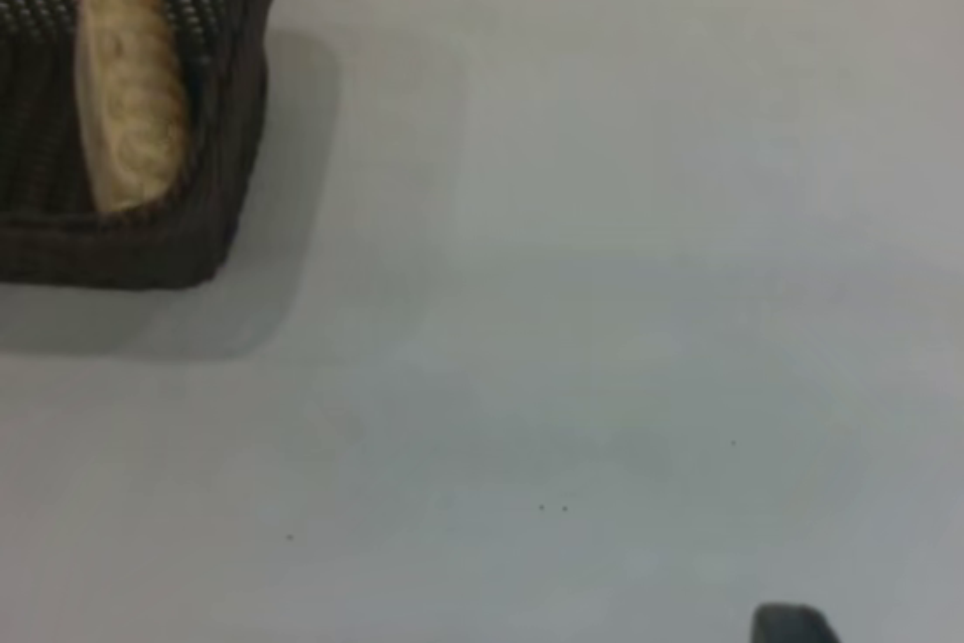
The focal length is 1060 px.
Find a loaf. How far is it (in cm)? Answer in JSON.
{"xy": [131, 93], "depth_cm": 45.9}
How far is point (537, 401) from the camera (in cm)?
47.3
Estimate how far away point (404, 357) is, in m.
0.486
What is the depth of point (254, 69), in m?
0.476
